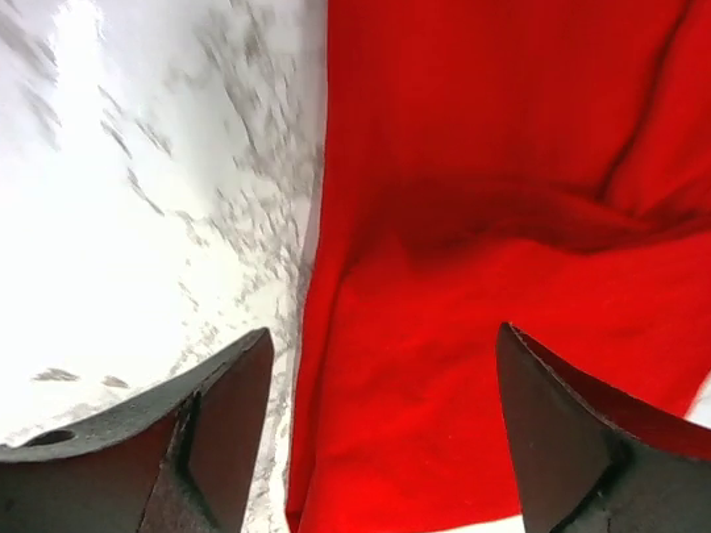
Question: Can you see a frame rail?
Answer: nope

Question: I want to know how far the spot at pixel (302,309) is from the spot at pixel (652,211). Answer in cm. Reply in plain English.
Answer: Best guess: 15.2 cm.

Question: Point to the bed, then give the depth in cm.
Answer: I can't find the bed in this picture.

